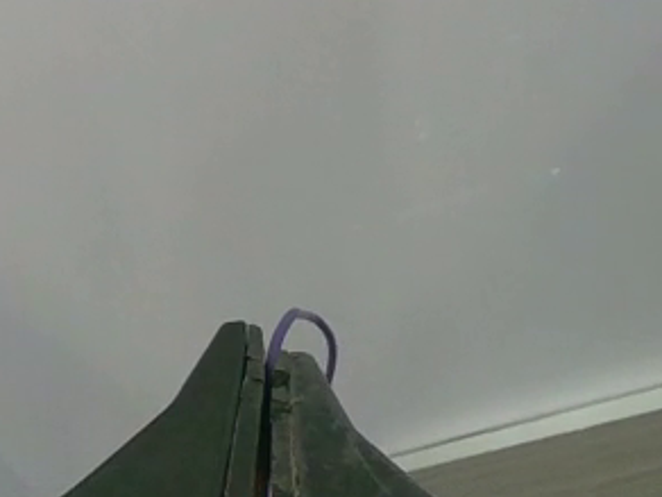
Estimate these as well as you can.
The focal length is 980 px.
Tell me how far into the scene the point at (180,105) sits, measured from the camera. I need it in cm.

It's about 51.8cm away.

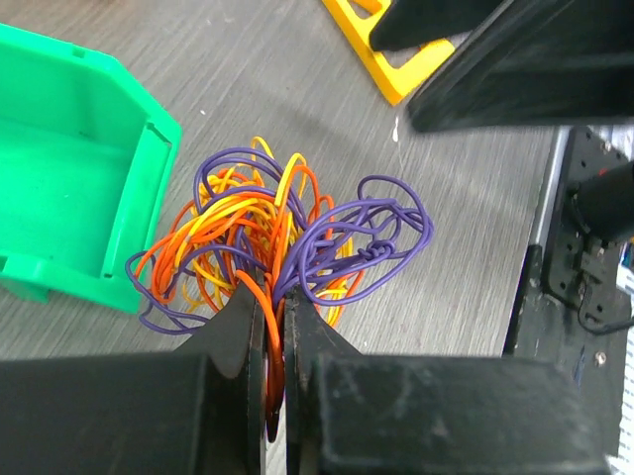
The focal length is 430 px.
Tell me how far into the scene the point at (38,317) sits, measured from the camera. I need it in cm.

It's about 23.0cm away.

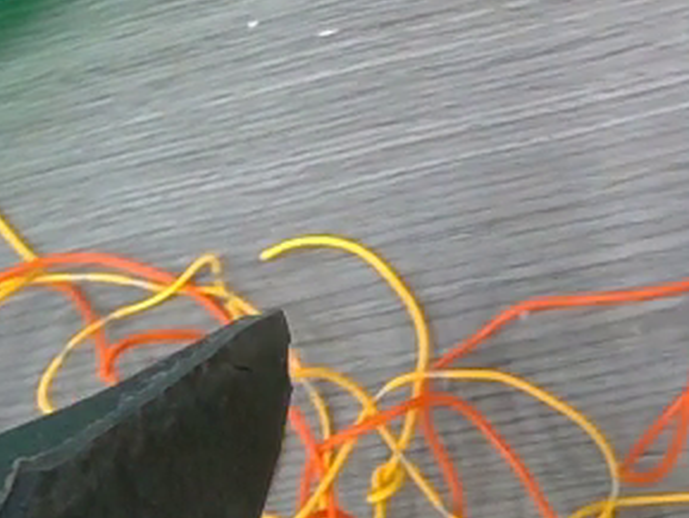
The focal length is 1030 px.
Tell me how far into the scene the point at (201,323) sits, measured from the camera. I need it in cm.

It's about 26.9cm away.

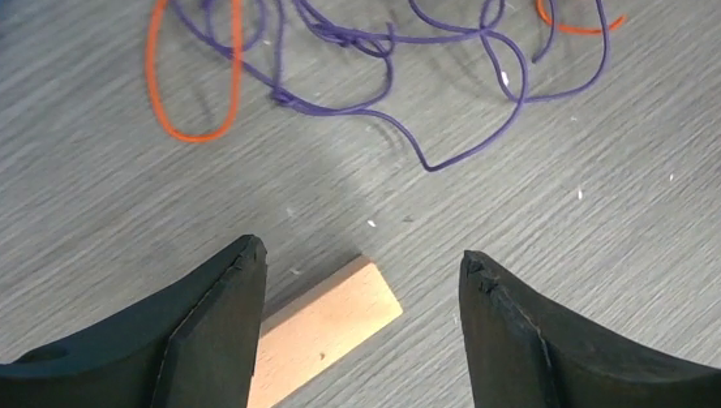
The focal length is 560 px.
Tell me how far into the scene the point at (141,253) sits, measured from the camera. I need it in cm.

It's about 20.2cm away.

